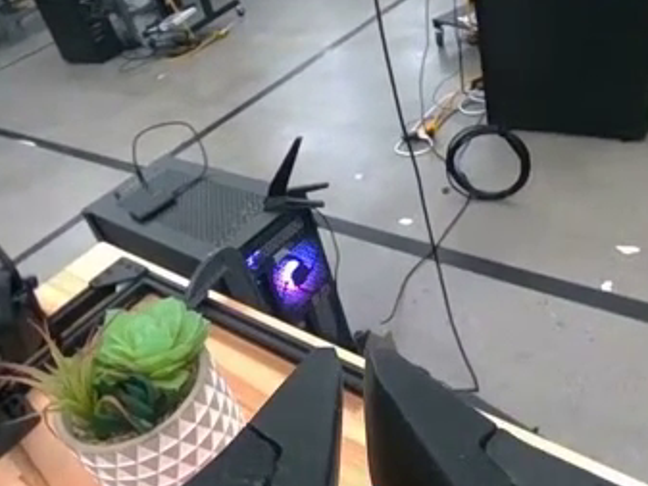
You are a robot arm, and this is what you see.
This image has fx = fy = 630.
The range from the camera to the point at <204, 396> is 0.5 m.
The estimated distance from the point at <483, 47> to the point at <587, 250> is 0.9 m.
The point at <79, 206> lies at roughly 3.1 m from the camera.
The distance from the camera to the point at <129, 194> is 1.4 m.
The camera depth at the point at <483, 47> is 2.4 m.
